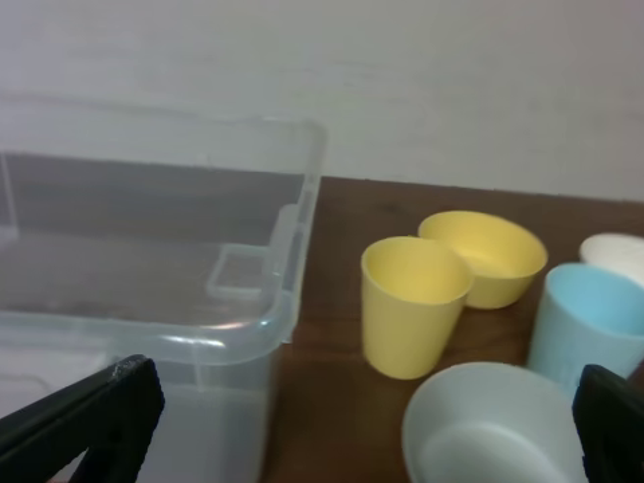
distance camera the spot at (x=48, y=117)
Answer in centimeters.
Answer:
37.3 cm
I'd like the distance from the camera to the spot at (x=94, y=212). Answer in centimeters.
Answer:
41.9 cm
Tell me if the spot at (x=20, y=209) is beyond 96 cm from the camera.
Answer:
No
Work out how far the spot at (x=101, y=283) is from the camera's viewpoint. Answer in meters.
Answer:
0.391 m
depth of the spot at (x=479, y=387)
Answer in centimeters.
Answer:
26.7 cm
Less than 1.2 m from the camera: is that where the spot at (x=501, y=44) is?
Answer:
Yes
